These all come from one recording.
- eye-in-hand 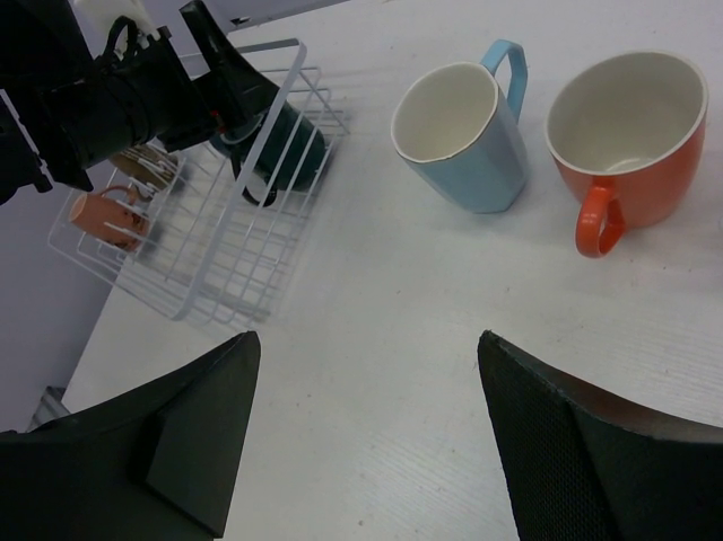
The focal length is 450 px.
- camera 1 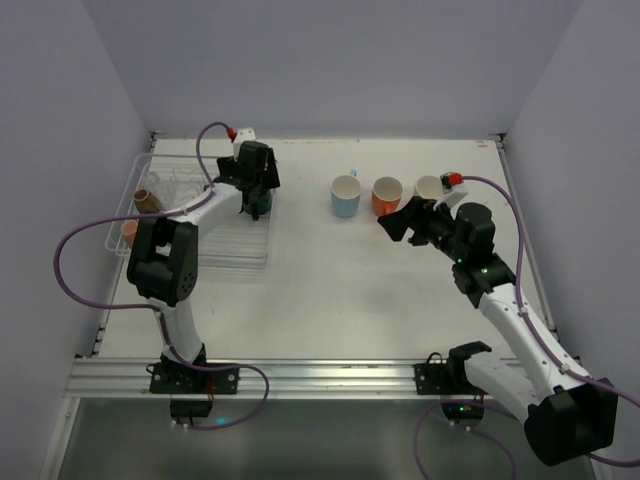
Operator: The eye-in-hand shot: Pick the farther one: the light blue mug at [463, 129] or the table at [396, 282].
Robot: The table.
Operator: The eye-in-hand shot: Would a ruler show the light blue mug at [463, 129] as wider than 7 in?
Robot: No.
